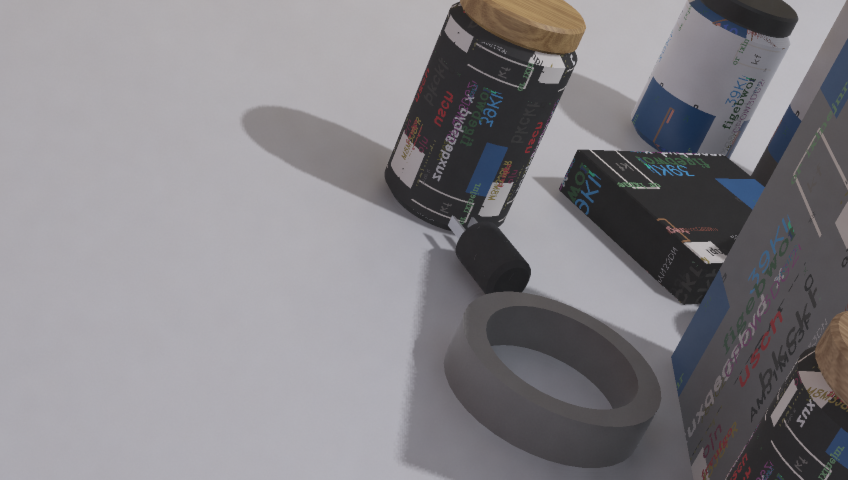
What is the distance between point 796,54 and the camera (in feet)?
4.430

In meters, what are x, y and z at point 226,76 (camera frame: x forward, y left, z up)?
(0.814, 0.118, 0.098)

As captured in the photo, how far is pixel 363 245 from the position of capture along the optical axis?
699 mm

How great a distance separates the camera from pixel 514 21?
0.688 m

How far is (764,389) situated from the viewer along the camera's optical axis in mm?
581

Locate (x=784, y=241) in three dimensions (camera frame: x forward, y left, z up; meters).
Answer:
(0.618, -0.163, -0.001)

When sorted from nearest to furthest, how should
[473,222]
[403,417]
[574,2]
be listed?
[403,417] < [473,222] < [574,2]

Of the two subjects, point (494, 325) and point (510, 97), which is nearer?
point (494, 325)

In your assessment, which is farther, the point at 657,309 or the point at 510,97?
the point at 657,309

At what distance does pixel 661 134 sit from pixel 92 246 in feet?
1.582

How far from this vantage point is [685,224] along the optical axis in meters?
0.797

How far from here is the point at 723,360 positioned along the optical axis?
0.640 metres

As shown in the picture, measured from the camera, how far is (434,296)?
0.681 meters

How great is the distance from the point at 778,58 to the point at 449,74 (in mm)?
328

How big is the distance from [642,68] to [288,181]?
0.485 metres

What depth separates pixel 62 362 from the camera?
20.94 inches

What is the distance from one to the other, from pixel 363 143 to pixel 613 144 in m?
0.225
